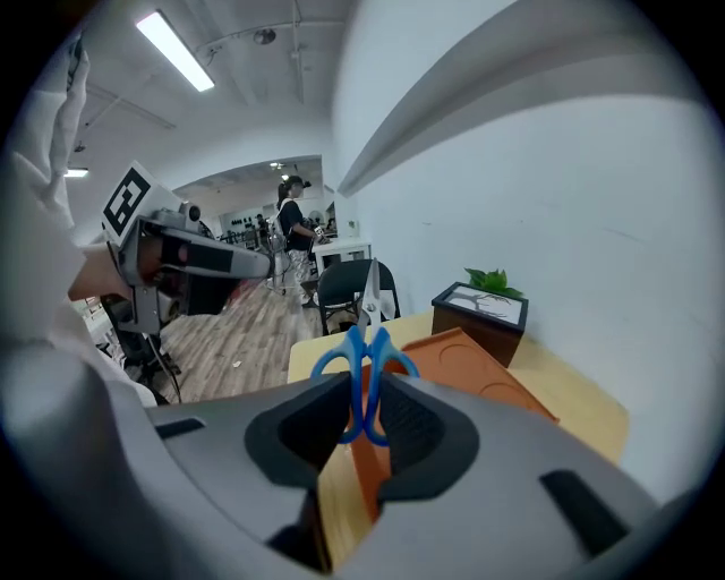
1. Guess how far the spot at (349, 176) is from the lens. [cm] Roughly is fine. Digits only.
176
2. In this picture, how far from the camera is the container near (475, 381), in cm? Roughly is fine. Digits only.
23
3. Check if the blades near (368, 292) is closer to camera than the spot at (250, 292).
yes
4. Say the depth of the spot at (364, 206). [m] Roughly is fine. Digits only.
1.83
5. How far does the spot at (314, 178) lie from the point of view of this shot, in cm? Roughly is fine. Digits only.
448
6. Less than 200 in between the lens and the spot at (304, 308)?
yes
